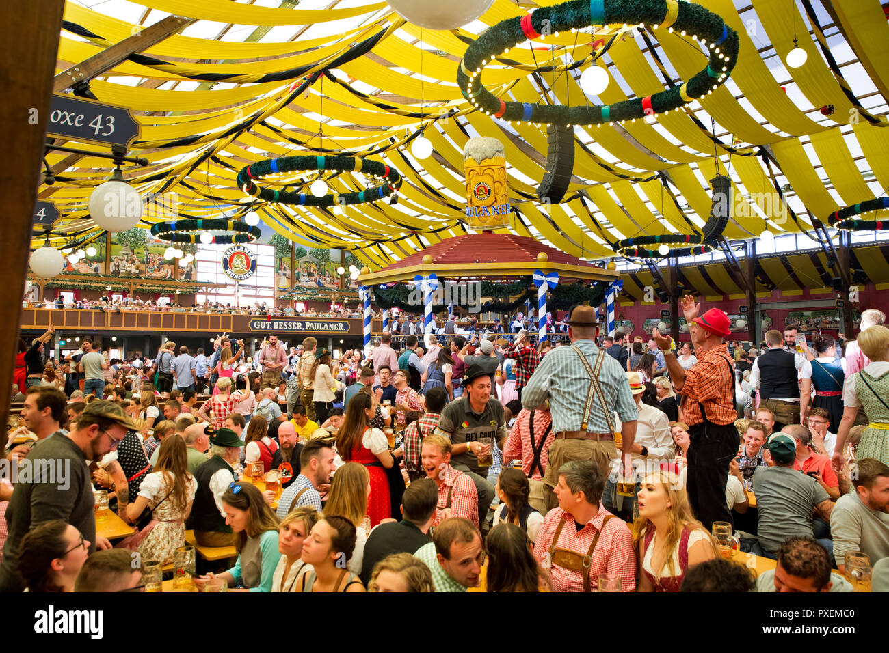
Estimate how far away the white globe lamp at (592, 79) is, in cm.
534.4
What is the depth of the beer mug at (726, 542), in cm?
234.2
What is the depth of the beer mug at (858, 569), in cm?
210.7
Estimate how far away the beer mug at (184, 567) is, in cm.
225.2
